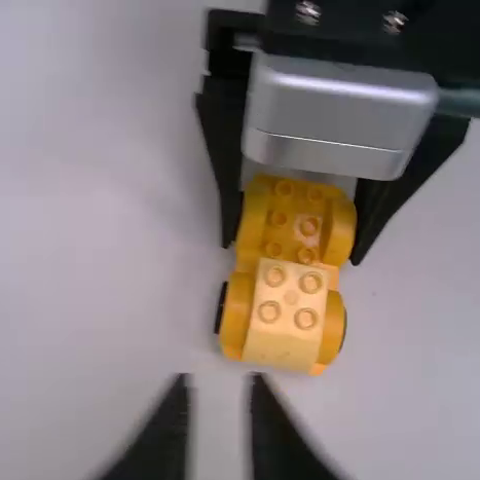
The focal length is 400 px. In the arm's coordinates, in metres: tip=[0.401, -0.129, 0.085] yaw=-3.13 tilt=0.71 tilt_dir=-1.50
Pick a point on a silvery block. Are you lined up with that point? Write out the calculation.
Silvery block: pixel (341, 113)
Going straight down, the gripper lands at: (228, 372)
Offset right in the image ≈ 0.032 m
Offset up in the image ≈ 0.068 m
Image right, in the arm's axes = (cos(yaw), sin(yaw)) = (cos(-3.13), sin(-3.13)) = (-1.000, -0.012)
Image up, in the arm's axes = (-sin(yaw), cos(yaw)) = (0.012, -1.000)
Move = offset right · image right + offset up · image up = 0.032 · (-1.000, -0.012) + 0.068 · (0.012, -1.000) = (-0.031, -0.068) m
New position = tip + move = (0.401, -0.129) + (-0.031, -0.068) = (0.370, -0.197) m
Distance to move = √((-0.031)² + (-0.068)²) = 0.075 m
Lined up (within 0.02 m)? 0.075 ≥ 0.02, so no
